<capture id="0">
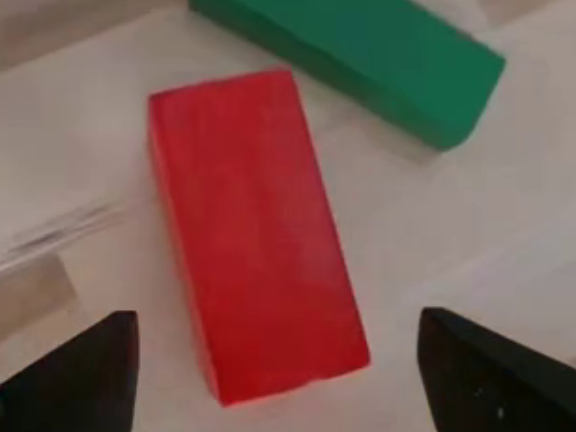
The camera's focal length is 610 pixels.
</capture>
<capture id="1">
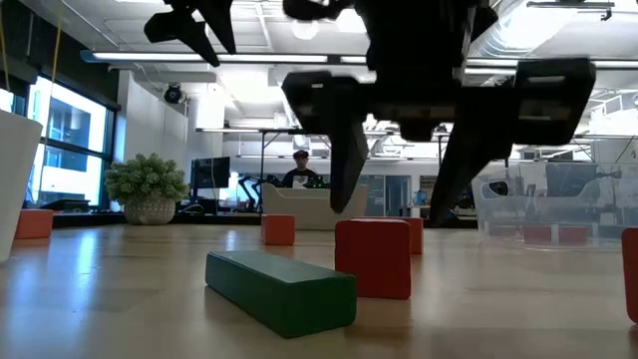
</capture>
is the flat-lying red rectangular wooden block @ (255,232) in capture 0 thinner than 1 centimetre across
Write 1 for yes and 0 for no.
0

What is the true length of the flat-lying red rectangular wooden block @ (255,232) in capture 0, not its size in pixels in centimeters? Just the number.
6.0

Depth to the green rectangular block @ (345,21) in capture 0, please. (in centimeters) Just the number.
13.8

